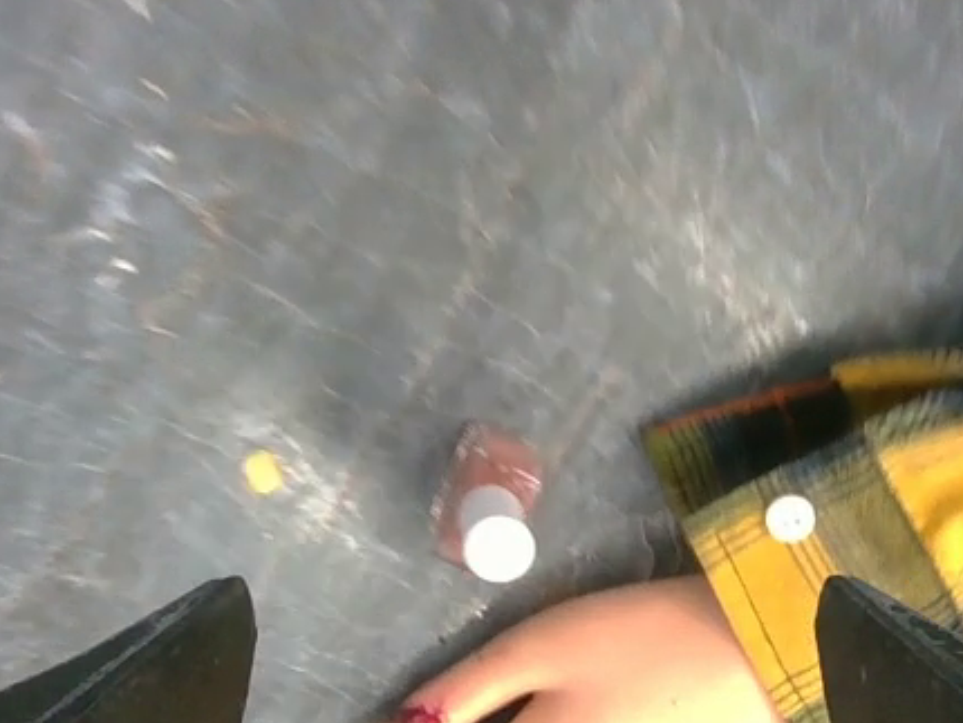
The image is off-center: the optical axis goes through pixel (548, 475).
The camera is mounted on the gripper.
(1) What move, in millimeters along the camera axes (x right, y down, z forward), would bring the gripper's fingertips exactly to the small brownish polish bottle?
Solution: (-12, -19, 100)
